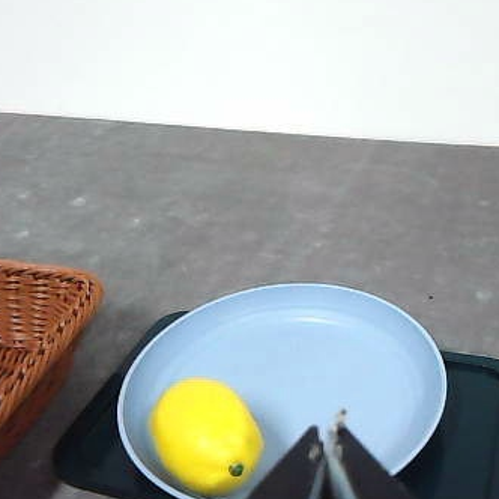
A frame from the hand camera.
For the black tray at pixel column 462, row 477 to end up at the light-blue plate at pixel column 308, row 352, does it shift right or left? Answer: Left.
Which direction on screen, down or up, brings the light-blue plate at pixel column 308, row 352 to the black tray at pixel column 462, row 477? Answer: Down.
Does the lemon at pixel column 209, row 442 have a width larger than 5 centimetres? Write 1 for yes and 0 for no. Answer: 1
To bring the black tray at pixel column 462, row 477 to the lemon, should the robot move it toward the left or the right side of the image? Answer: Left.
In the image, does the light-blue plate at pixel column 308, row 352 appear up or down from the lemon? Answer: Up.
